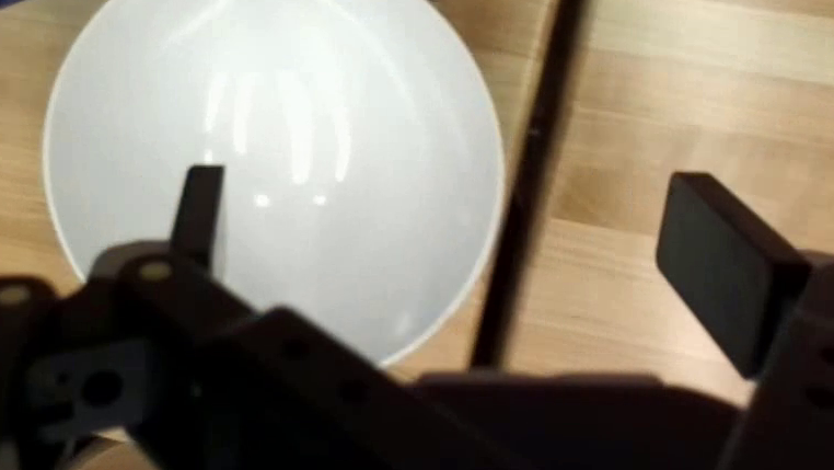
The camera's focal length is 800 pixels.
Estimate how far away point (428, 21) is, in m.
0.287
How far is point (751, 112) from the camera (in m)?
0.341
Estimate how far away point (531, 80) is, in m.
0.354
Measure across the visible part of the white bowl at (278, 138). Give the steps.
Actual size ≈ 17.0 cm
Edges: (59, 69), (503, 199)
Size in the image = sqrt((503 - 59)^2 + (199 - 69)^2) = 463 px
